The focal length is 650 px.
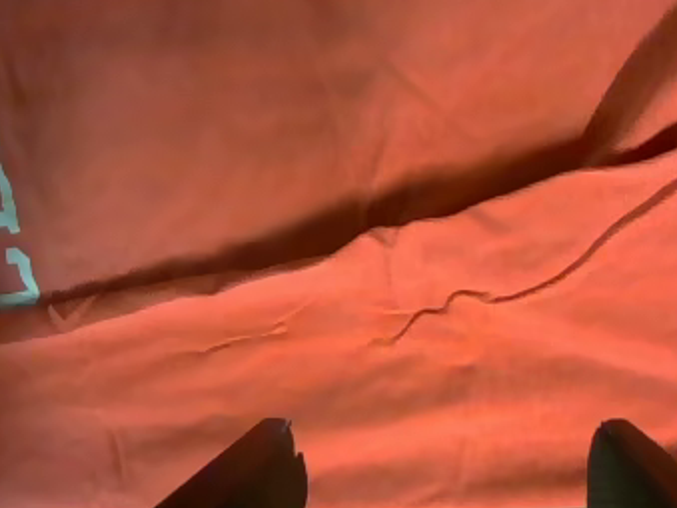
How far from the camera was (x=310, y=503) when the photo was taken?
0.29 m

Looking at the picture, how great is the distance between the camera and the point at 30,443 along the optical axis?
36.0 centimetres

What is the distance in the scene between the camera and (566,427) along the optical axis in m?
0.23

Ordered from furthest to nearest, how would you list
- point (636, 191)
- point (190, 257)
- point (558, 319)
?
1. point (190, 257)
2. point (558, 319)
3. point (636, 191)

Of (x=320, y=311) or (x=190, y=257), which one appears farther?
(x=190, y=257)

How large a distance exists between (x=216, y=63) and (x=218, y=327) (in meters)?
0.11

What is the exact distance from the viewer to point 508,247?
211mm

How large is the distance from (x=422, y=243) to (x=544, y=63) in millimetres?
73

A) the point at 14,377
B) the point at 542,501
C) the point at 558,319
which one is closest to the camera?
the point at 558,319

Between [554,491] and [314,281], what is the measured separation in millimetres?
120

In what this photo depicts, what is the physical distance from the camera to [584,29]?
0.19m

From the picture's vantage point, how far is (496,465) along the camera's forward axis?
0.25m

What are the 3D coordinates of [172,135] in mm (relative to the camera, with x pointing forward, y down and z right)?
(279, -49, -67)

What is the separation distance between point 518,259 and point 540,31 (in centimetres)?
7.6

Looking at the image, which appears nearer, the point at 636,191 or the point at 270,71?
the point at 636,191

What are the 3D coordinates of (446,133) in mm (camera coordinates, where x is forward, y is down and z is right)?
(224, -43, 38)

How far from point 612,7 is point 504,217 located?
2.93 inches

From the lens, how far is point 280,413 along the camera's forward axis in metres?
0.28

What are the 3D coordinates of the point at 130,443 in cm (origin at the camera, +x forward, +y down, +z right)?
(32.9, 8.8, -9.6)

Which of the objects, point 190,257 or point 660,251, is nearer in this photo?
point 660,251

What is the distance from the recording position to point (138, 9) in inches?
10.67

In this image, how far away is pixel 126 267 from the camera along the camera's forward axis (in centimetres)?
30.9

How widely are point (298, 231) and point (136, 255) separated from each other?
8.4 cm
